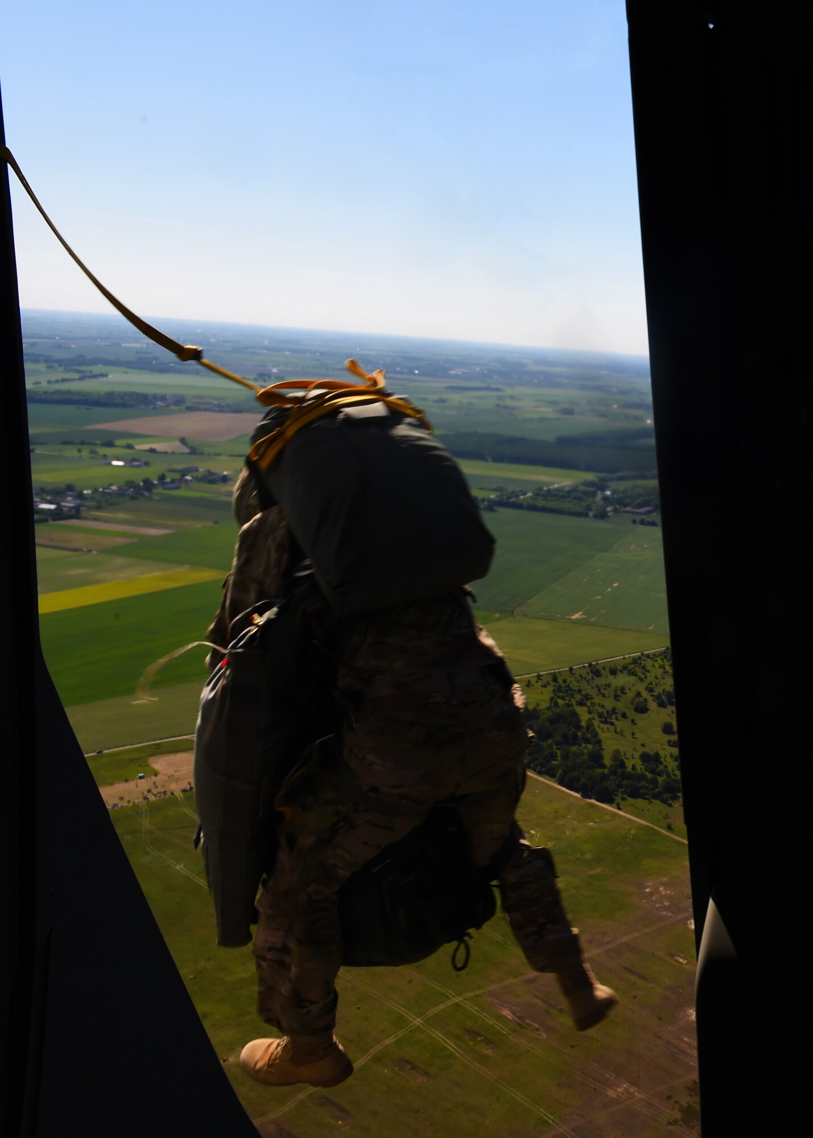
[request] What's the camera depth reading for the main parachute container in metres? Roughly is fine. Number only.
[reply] 2.5
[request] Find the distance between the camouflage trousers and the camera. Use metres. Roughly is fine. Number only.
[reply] 2.8
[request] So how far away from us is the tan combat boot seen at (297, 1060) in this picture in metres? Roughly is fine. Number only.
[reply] 2.9
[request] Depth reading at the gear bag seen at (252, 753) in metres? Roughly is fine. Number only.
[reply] 2.7
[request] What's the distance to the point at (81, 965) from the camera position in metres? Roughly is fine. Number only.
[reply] 2.6
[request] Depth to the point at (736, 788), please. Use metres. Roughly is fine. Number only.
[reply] 2.6
